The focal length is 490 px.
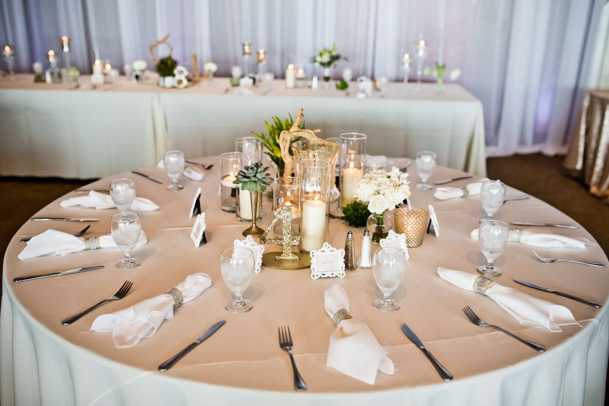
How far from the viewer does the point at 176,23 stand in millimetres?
5387

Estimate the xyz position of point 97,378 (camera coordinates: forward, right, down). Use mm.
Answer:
(993, -416, 352)

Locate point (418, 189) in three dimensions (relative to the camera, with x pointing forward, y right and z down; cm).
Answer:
(199, 46, -6)

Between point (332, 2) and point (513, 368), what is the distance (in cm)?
489

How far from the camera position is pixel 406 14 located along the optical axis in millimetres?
5152

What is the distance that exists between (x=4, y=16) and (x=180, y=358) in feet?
19.4

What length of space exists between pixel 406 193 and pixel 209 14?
459 centimetres

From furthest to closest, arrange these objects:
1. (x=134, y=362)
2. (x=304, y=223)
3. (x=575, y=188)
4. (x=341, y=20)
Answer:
(x=341, y=20), (x=575, y=188), (x=304, y=223), (x=134, y=362)

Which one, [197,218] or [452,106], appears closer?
[197,218]

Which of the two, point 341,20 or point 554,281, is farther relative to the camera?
point 341,20

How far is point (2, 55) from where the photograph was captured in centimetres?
561

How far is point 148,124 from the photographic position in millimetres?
3689

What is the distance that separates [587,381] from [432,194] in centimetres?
86

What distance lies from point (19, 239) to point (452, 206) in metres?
1.44

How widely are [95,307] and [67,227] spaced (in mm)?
542

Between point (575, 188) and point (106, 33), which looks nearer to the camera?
point (575, 188)

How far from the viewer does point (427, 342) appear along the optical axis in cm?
104

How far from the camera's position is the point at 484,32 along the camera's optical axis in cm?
512

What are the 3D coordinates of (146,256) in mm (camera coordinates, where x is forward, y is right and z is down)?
(1398, -449, 152)

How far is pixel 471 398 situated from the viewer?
3.13 feet

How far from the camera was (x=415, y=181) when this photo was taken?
2088mm

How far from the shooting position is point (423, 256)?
1424 millimetres

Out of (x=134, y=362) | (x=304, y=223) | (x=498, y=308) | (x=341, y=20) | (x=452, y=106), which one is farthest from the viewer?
(x=341, y=20)
